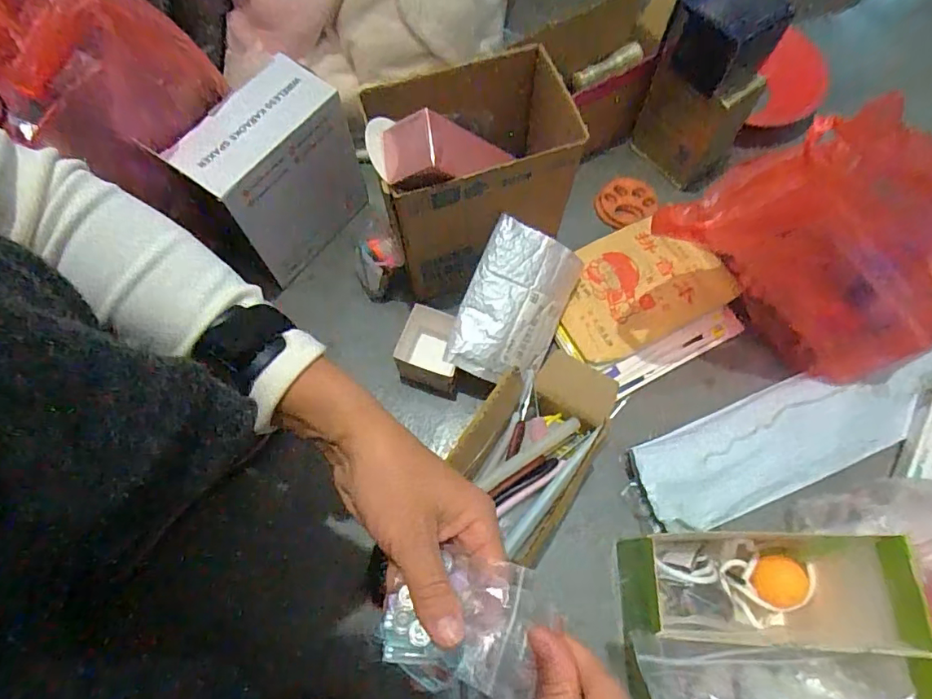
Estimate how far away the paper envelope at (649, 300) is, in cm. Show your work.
Edge pixels: (557, 336), (715, 256)
True size ≈ 19.2 cm
Apparent size = √((715 - 557)² + (336 - 256)²) = 177 px
Focal length ≈ 510 px
Depth = focal length × true size / apparent size = 510 × 19.2 / 177 = 55.3 cm
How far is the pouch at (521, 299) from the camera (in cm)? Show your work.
Edge pixels: (545, 234), (481, 379)
True size ≈ 15.2 cm
Apparent size = √((545 - 481)² + (379 - 234)²) = 158 px
Depth = focal length × true size / apparent size = 510 × 15.2 / 158 = 49.1 cm
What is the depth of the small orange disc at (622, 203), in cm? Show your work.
Edge pixels: (593, 203), (658, 203)
True size ≈ 7.8 cm
Apparent size = 658 - 593 = 65 px
Depth = focal length × true size / apparent size = 510 × 7.8 / 65 = 61.2 cm
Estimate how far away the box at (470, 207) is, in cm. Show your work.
Edge pixels: (392, 82), (452, 302)
True size ≈ 22.3 cm
Apparent size = √((452 - 392)² + (302 - 82)²) = 228 px
Depth = focal length × true size / apparent size = 510 × 22.3 / 228 = 49.9 cm
